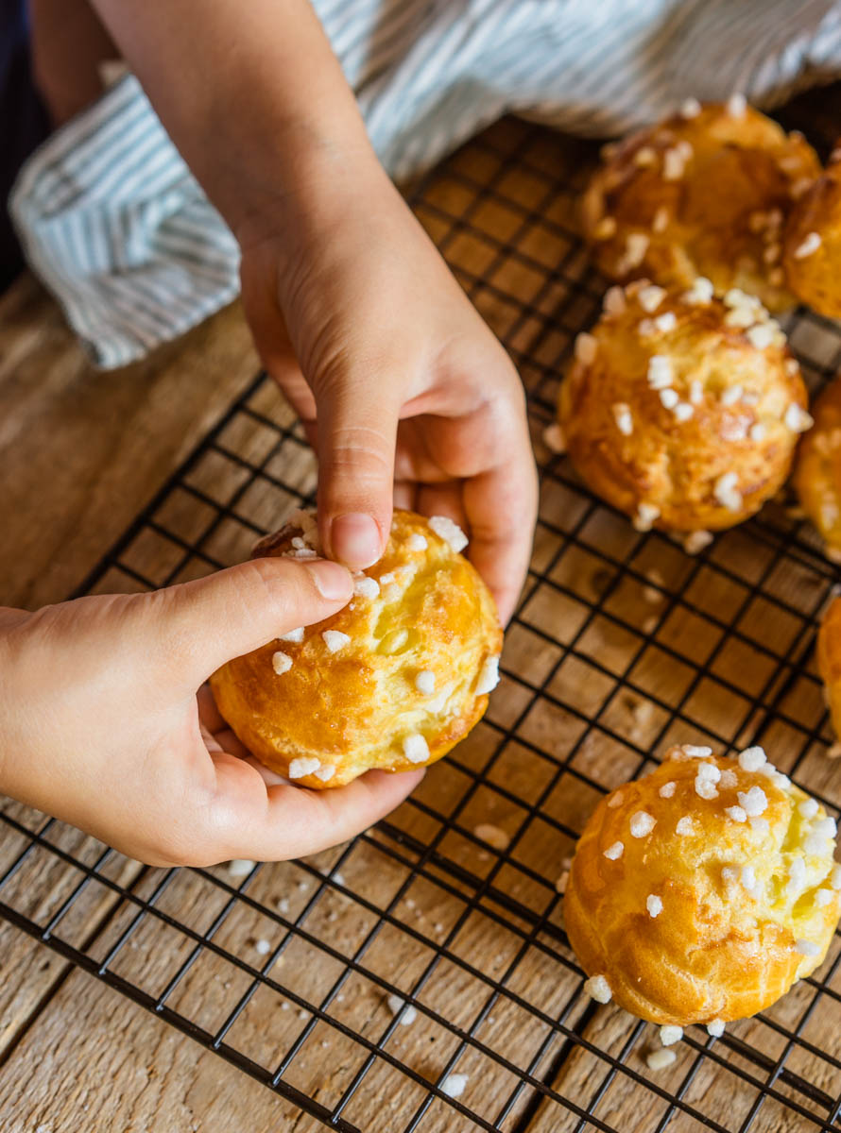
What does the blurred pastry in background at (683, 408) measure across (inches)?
2.5

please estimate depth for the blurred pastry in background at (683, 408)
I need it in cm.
39.9

